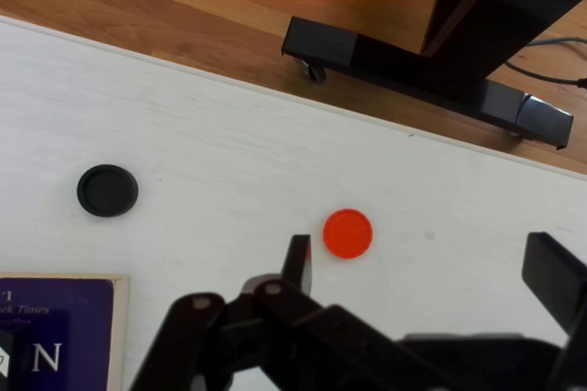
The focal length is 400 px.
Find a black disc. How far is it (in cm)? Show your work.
Position in the image: (107, 185)
Edges: (107, 164), (107, 216)
Apparent size = 216 - 164 = 52 px
Physical size ~ 3.1 cm
Distance = focal length * physical size / apparent size = 400 * 3.1 / 52 = 23.8 cm
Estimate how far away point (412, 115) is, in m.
0.942
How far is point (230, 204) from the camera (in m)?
0.252
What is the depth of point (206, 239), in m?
0.248
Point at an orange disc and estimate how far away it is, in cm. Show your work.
Position in the image: (346, 227)
Edges: (323, 234), (372, 234)
Apparent size = 372 - 323 = 49 px
Physical size ~ 3.2 cm
Distance = focal length * physical size / apparent size = 400 * 3.2 / 49 = 26.1 cm
